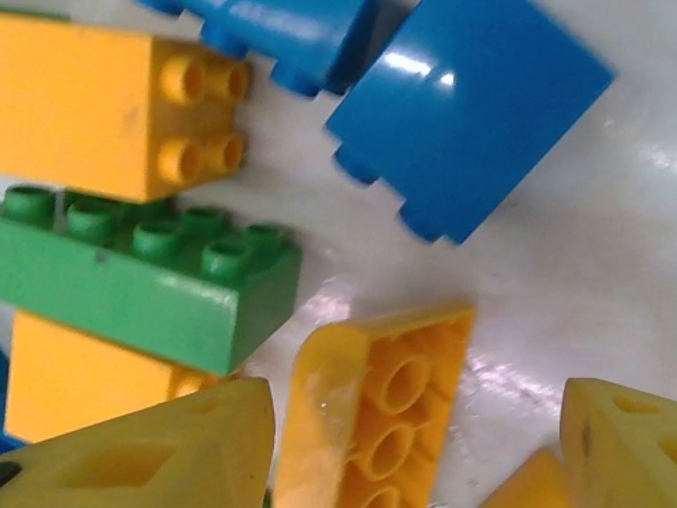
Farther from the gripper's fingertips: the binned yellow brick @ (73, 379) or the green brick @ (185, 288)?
the binned yellow brick
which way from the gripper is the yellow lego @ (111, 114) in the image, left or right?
left
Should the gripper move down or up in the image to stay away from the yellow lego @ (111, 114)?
down
